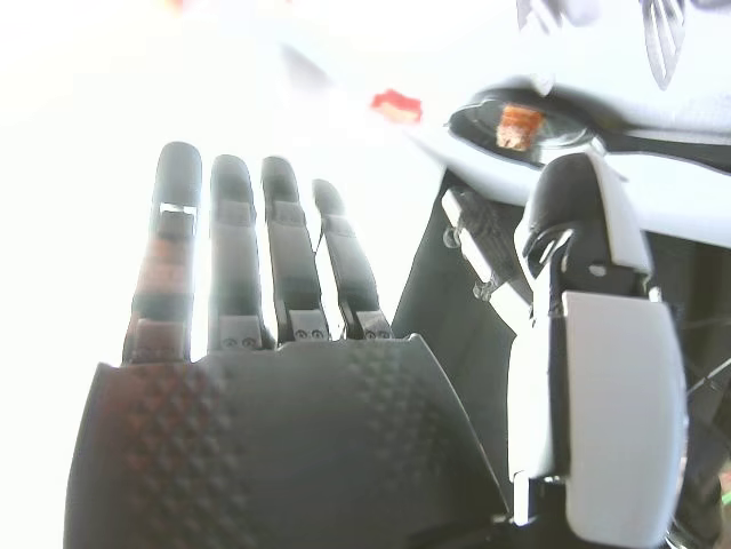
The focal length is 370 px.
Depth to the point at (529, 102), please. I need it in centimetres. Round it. 33 cm
